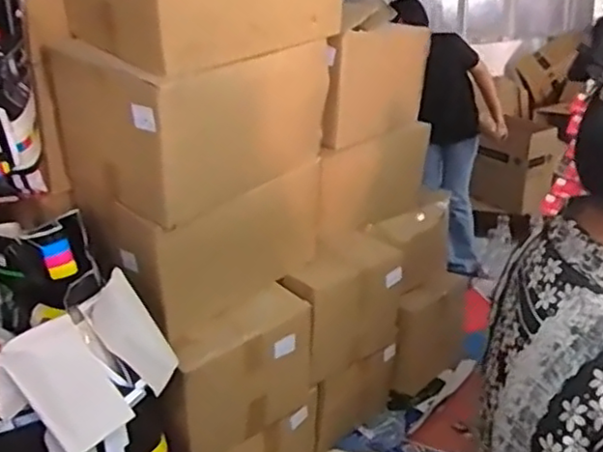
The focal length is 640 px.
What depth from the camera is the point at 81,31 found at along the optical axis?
4.316 ft

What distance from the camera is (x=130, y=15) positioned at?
1129 millimetres

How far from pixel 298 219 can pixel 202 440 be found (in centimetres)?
57.1

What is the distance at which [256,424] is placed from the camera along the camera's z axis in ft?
5.28

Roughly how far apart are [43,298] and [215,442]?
522 millimetres

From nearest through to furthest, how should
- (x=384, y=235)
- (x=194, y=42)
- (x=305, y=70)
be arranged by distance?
1. (x=194, y=42)
2. (x=305, y=70)
3. (x=384, y=235)

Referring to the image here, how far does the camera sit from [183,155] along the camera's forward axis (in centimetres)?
131.5

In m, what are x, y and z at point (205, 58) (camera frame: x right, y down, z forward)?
(-0.190, -0.332, 1.254)

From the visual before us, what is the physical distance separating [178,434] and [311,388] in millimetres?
440

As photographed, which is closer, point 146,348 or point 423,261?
point 146,348

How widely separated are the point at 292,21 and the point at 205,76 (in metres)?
0.25

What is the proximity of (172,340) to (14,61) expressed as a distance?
2.216 feet

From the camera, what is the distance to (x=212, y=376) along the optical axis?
1.48 metres

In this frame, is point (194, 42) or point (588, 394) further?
point (194, 42)

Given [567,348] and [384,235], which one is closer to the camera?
[567,348]

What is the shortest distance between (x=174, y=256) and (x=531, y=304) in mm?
968

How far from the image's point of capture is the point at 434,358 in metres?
2.30

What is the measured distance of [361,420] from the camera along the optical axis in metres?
2.08

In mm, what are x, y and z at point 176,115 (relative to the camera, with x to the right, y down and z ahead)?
(-245, -218, 1252)

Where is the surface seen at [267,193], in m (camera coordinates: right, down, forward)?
(-0.081, -0.079, 1.527)

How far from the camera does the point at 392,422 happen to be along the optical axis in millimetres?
2153

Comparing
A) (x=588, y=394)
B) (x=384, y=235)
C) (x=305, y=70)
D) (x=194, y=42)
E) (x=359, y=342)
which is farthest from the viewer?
(x=384, y=235)

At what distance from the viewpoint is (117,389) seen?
1132mm
